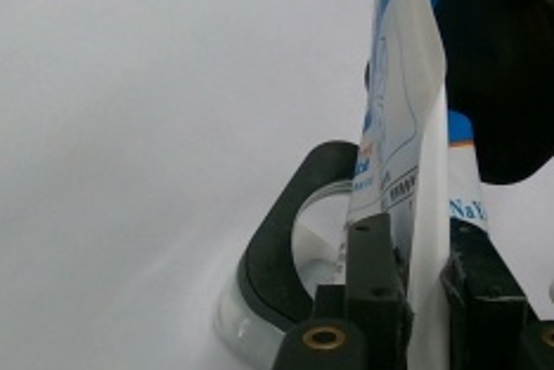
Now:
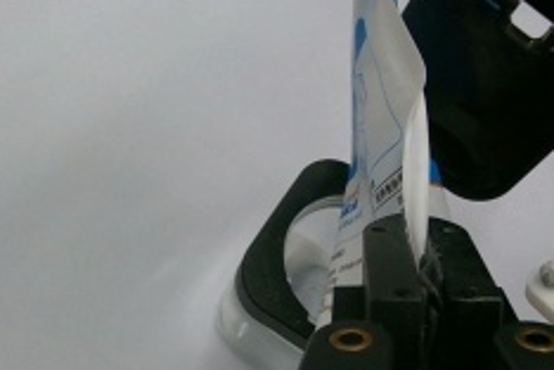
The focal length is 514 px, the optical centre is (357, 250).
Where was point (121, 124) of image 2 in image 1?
[109, 108]
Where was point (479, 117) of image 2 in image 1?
[504, 91]
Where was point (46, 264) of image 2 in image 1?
[26, 259]
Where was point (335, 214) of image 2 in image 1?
[343, 202]
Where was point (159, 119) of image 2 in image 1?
[150, 104]
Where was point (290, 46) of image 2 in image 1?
[288, 27]
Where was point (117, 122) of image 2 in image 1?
[103, 106]
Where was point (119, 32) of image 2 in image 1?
[105, 10]
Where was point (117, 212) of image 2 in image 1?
[104, 202]
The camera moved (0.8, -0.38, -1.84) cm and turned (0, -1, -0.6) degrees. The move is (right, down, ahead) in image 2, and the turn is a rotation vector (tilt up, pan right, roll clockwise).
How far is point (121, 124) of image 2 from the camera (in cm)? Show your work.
Same point in image 1: (109, 108)
Lens distortion: small
Corrected for the turn = (109, 108) rotated by (0, 1, 0.6) degrees = (121, 107)
Shift in y = 107 - 124 = -17 px
Pixels from centre = 107 - 250 = -143 px
Depth = (focal length * move down - pixels from centre * move ahead) / shift = (514 * (-0.38) - (-143) * (-1.84)) / (-17) = (-195.32 - 263.12) / (-17) = -458.44 / (-17) = 27.0 cm
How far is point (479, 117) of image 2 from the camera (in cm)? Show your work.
Same point in image 1: (504, 91)
Lens distortion: small
Corrected for the turn = (504, 91) rotated by (0, 1, 0.6) degrees = (515, 92)
Shift in x = 515 - 479 = 36 px
Pixels from centre = 515 - 357 = 158 px
Depth = (focal length * move right - pixels from centre * move ahead) / shift = (514 * 0.8 - 158 * (-1.84)) / 36 = (411.2 - (-290.72)) / 36 = 701.92 / 36 = 19.5 cm
